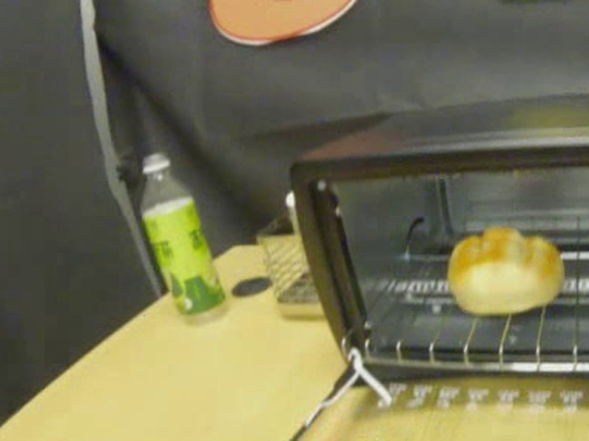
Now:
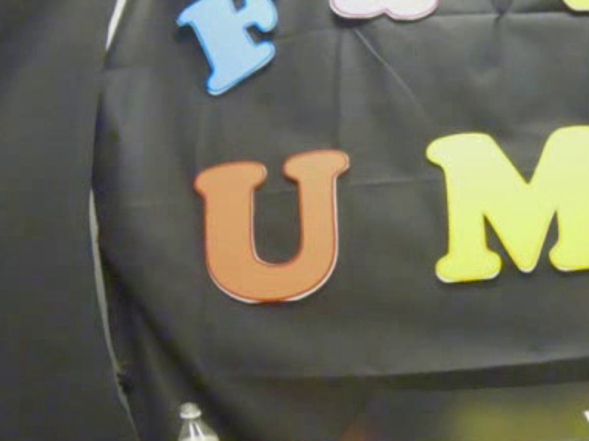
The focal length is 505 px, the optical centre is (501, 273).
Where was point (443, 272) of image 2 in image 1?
out of view
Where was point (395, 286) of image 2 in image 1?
[441, 2]
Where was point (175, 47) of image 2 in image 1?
out of view
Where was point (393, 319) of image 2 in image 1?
[438, 45]
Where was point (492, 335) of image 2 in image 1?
[569, 59]
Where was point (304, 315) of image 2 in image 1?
[326, 50]
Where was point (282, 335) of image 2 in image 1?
[300, 76]
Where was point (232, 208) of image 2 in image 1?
out of view
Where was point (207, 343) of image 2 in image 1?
[210, 102]
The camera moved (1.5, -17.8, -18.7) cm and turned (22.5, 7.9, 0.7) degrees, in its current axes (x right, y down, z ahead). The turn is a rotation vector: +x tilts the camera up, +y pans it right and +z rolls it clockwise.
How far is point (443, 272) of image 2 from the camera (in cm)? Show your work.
Match in image 1: out of view, so can't triangulate
Estimated depth ≈ 86.1 cm
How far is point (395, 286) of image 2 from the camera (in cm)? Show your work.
Match in image 1: (441, 2)
Lens distortion: too large to triangulate
Estimated depth ≈ 85.1 cm
